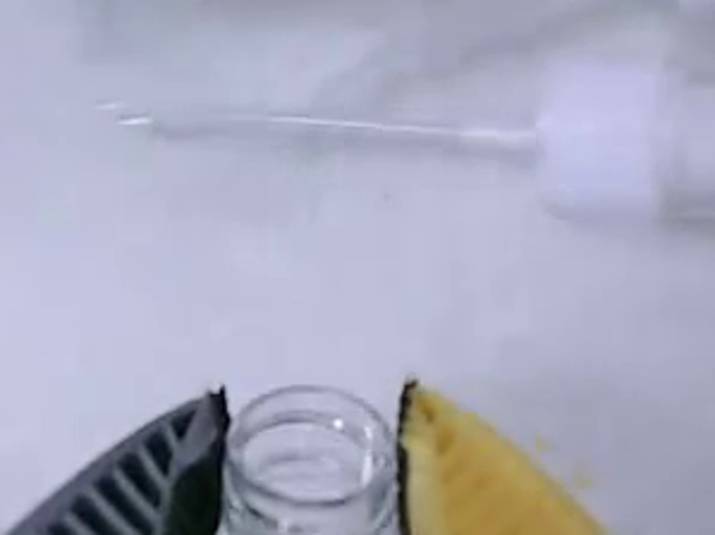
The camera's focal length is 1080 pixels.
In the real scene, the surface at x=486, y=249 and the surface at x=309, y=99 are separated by 42 millimetres, point to point.
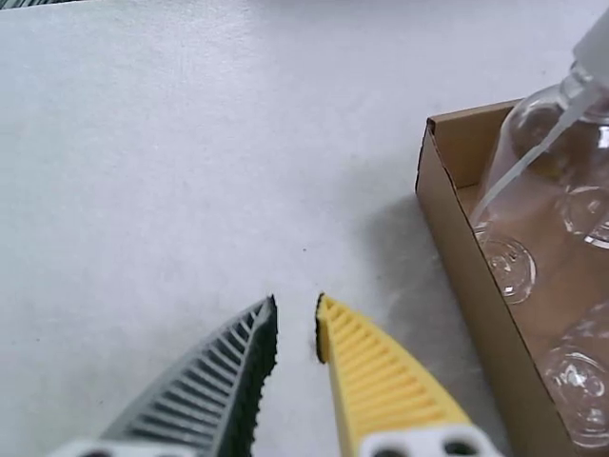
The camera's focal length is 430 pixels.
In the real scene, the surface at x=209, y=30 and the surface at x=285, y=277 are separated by 214 millimetres, point to point.
